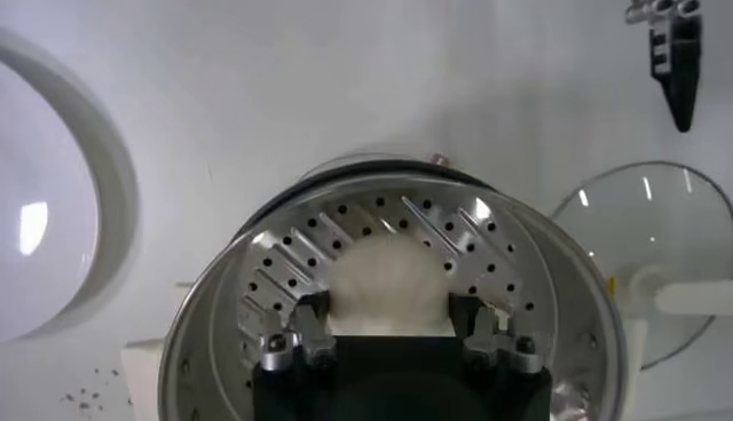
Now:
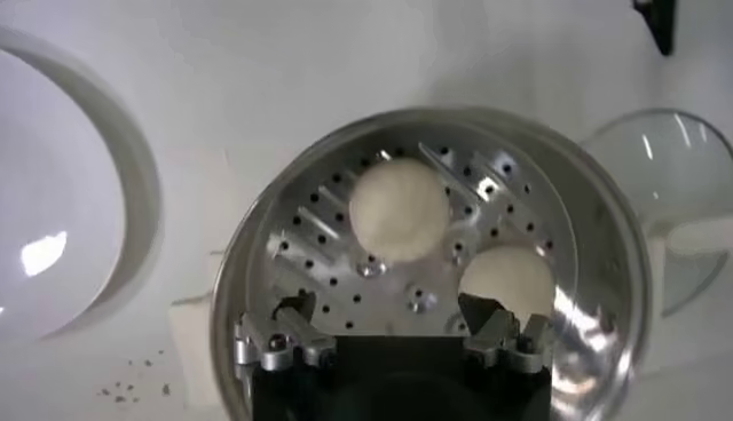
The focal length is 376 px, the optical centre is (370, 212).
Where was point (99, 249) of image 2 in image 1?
[70, 258]
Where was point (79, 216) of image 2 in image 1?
[52, 222]
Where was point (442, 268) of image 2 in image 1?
hidden
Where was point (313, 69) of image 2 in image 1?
[305, 90]
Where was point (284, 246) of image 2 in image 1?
[253, 287]
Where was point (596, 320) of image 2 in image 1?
[568, 392]
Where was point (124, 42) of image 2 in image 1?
[110, 47]
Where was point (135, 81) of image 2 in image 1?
[119, 88]
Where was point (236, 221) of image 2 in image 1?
[215, 239]
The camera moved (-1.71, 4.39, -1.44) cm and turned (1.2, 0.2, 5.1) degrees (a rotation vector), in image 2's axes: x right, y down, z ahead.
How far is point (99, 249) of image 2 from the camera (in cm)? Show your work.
Same point in image 1: (70, 258)
Lens distortion: small
With the camera's turn undone = (70, 258) rotated by (-1.2, -0.2, -5.1) degrees = (72, 293)
Disparity in y = 293 - 249 = 44 px
Pixels from centre = 293 - 212 = 81 px
Depth = (focal length * move down - pixels from centre * move ahead) / disparity = (376 * 4.39 - 81 * (-1.44)) / 44 = (1650.64 - (-116.64)) / 44 = 1767.28 / 44 = 40.2 cm
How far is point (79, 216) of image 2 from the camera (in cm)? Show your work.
Same point in image 1: (52, 222)
Lens distortion: small
With the camera's turn undone = (52, 222) rotated by (-1.2, -0.2, -5.1) degrees = (52, 258)
Disparity in y = 258 - 216 = 42 px
Pixels from centre = 258 - 212 = 46 px
Depth = (focal length * move down - pixels from centre * move ahead) / disparity = (376 * 4.39 - 46 * (-1.44)) / 42 = (1650.64 - (-66.24)) / 42 = 1716.88 / 42 = 40.9 cm
